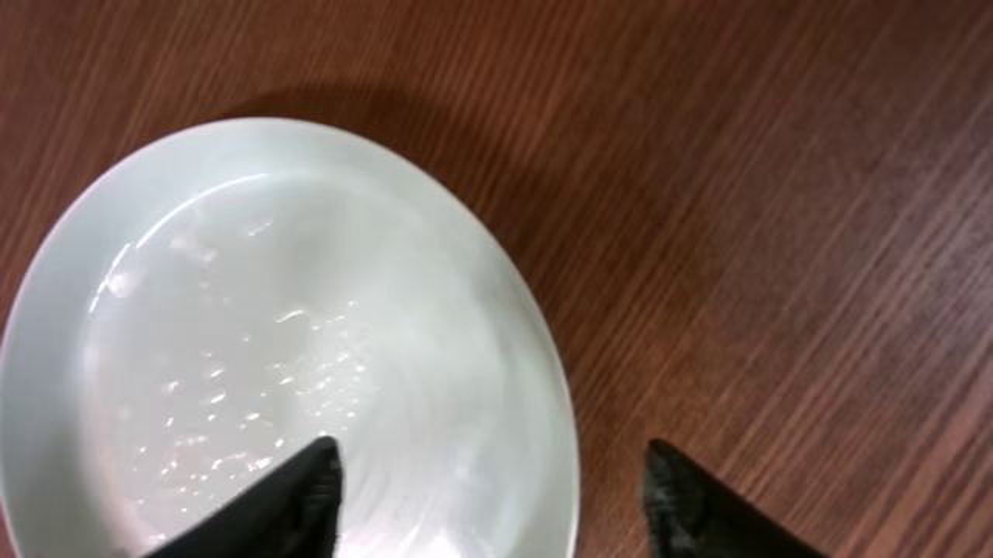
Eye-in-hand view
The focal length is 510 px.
[request] Forward distance along the tool axis, fingertips to the plate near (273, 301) in meters? Roughly is fine. Leave out the unit.
[reply] 0.07
[request] Would you need to slide right to line up with the plate?
[reply] no
